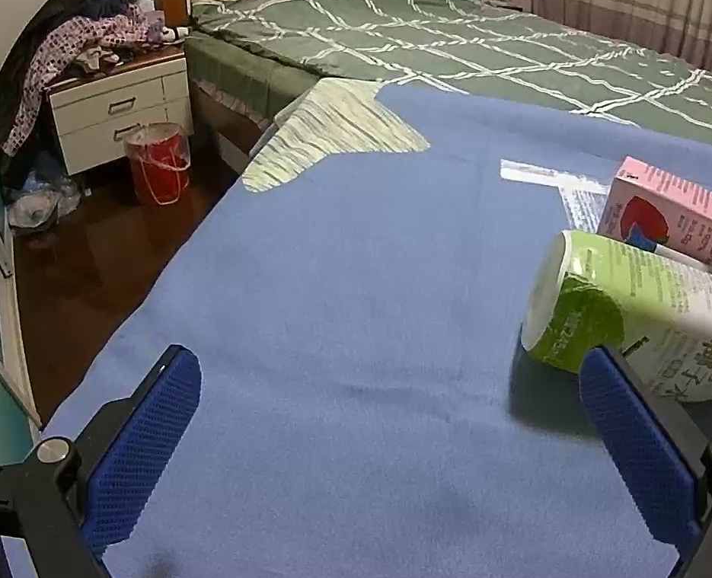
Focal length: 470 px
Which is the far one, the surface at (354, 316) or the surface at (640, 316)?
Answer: The surface at (354, 316).
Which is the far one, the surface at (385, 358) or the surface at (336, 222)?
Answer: The surface at (336, 222).
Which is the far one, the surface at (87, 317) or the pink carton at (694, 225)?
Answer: The surface at (87, 317).
